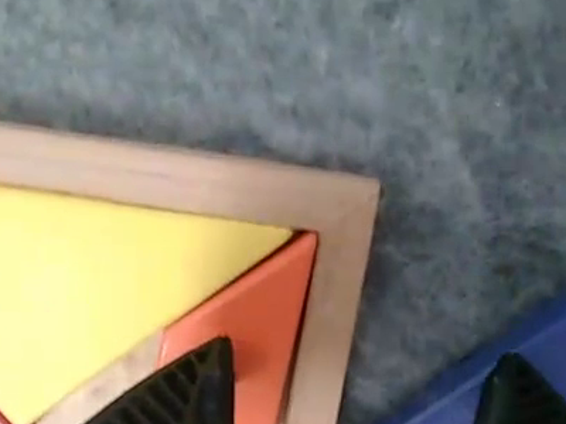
Prompt: Need depth of pixel (258, 294) from the camera. Tell me briefly.
Response: Pixel (258, 294) is at a depth of 12.1 cm.

Prompt: In this picture, how far from the camera is pixel (34, 362)? Tell me briefly.
Response: From the viewpoint of this photo, pixel (34, 362) is 12.6 cm away.

Prompt: Could you estimate how far pixel (40, 369) is from the camera? Tell me briefly.
Response: The distance between the lens and pixel (40, 369) is 12.7 cm.

Prompt: How far from the camera would you say pixel (167, 215) is? Tell me briefly.
Response: Measured from the camera, pixel (167, 215) is 11.7 cm away.

Prompt: What's the as-the-crow-flies distance from pixel (258, 294) to pixel (180, 75)? Tell me briefly.
Response: The distance from pixel (258, 294) to pixel (180, 75) is 4.4 cm.

